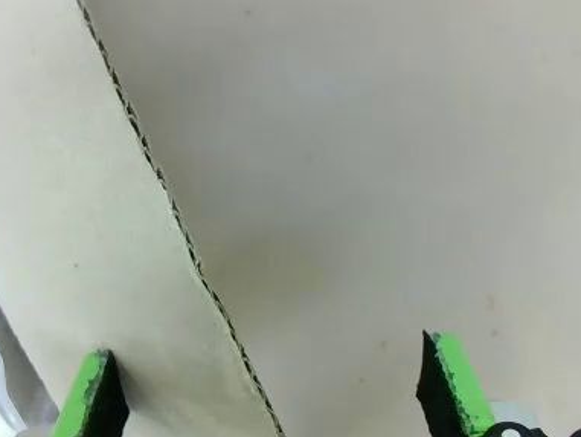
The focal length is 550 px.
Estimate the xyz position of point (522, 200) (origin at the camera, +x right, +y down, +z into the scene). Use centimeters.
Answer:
(15.1, -1.2, 34.1)

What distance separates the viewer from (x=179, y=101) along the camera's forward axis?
11.38 inches

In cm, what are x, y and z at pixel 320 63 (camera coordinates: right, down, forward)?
(1.8, -8.6, 30.2)

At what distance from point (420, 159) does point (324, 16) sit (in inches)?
3.94

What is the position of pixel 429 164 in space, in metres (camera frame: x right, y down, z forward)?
(0.083, -0.032, 0.324)

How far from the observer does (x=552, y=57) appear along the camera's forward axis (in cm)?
33.3

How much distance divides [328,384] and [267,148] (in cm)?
14.7

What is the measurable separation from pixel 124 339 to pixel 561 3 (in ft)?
1.146

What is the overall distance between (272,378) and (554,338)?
0.205 meters

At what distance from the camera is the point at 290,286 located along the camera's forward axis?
12.45 inches

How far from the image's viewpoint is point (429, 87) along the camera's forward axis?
0.317 meters

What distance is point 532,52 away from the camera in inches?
12.96

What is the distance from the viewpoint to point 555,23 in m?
0.330

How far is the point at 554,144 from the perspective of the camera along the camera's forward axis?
341mm

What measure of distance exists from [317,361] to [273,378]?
2.8 centimetres

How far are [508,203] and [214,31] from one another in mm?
209

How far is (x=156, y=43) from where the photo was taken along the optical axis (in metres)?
0.282

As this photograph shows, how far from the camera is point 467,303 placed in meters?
0.342
